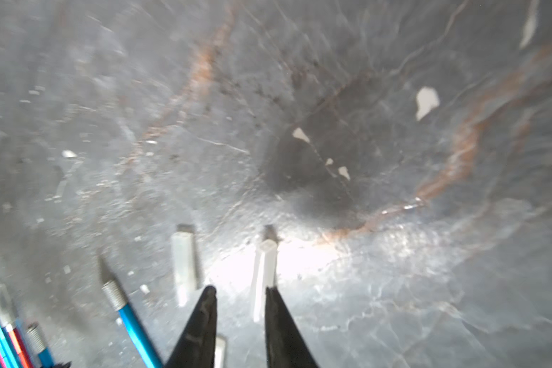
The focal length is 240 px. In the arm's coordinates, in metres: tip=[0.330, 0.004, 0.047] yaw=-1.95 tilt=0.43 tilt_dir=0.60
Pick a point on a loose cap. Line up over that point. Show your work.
Loose cap: pixel (263, 269)
Spot straight below the gripper: (270, 245)
Offset right in the picture: about -0.003 m
Offset up in the picture: about -0.014 m
Picture right, in the arm's axes = (cos(yaw), sin(yaw)) = (cos(-1.95), sin(-1.95)) = (-0.370, -0.929)
Picture up, in the arm's axes = (-sin(yaw), cos(yaw)) = (0.929, -0.370)
Move = offset right * picture right + offset up * picture up = -0.003 * (-0.370, -0.929) + (-0.014) * (0.929, -0.370) = (-0.012, 0.008) m
Goal = tip + move = (0.330, 0.004) + (-0.012, 0.008) = (0.318, 0.012) m
Distance to move = sqrt((-0.012)^2 + 0.008^2) = 0.014 m
Lined up before moving (within 0.02 m)? 0.014 < 0.02, so yes
